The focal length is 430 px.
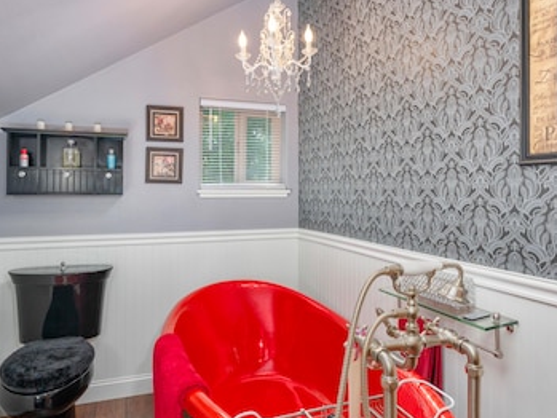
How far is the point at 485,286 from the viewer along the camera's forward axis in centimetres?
157

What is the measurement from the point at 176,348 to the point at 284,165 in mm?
1841

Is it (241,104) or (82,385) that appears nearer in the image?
(82,385)

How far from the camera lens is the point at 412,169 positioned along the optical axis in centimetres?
201

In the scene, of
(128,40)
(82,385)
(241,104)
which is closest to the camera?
(82,385)

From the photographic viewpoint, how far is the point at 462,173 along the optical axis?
5.56 ft

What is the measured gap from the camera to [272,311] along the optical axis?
2.71 m

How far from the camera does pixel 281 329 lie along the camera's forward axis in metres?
2.67

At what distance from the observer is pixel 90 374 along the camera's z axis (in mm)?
2143

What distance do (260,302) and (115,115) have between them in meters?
1.57

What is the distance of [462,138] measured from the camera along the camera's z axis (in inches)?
66.4

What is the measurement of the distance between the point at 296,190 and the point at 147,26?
1529mm

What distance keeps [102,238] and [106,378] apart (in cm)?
93

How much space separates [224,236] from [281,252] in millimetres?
455

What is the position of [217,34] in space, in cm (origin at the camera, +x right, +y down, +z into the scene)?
(-43, -127, 313)

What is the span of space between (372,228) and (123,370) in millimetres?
1944

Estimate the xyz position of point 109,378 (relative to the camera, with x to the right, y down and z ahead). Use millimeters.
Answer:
(-1109, 1124, 2936)

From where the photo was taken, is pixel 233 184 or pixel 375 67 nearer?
pixel 375 67

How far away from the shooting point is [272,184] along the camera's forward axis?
3335 mm

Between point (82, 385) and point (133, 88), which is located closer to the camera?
point (82, 385)

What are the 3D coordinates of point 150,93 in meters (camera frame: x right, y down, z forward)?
(-0.87, -0.80, 3.01)

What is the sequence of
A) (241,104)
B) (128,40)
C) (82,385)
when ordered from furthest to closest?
1. (241,104)
2. (128,40)
3. (82,385)

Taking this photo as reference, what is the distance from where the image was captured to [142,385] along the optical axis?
300 cm
